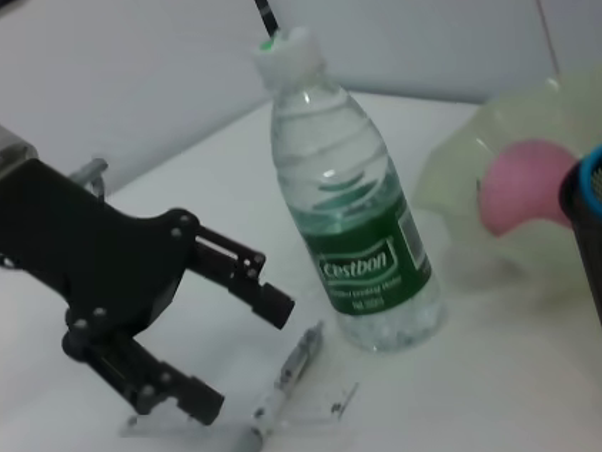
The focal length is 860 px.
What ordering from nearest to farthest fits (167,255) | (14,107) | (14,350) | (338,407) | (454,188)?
1. (167,255)
2. (338,407)
3. (454,188)
4. (14,350)
5. (14,107)

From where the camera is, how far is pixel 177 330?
58.5 cm

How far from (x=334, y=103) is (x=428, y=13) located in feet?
1.142

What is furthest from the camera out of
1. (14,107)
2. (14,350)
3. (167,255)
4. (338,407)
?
(14,107)

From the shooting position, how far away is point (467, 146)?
54.7 centimetres

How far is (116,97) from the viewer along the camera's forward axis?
89.5 cm

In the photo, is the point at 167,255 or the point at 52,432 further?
the point at 52,432

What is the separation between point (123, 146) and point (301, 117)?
52.9cm

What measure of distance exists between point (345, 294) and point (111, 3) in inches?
21.02

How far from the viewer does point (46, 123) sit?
0.866 metres

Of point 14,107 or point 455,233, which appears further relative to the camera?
point 14,107

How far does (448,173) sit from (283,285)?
0.135m

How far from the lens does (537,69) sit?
26.25 inches

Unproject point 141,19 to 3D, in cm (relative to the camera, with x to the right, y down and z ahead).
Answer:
(-16.3, -21.2, 88.9)

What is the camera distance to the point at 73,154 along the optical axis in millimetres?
887

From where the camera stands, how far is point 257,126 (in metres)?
0.909

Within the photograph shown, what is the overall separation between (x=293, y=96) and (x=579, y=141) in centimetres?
22.4

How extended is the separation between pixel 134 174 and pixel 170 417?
1.551 feet

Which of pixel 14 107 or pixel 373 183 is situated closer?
pixel 373 183

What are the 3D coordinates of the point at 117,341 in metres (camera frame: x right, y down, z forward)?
(-0.079, 0.050, 0.371)

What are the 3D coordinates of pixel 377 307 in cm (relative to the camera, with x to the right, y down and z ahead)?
(4.0, 4.3, 45.5)

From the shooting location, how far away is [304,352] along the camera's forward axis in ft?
1.592

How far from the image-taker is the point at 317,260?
0.458 metres
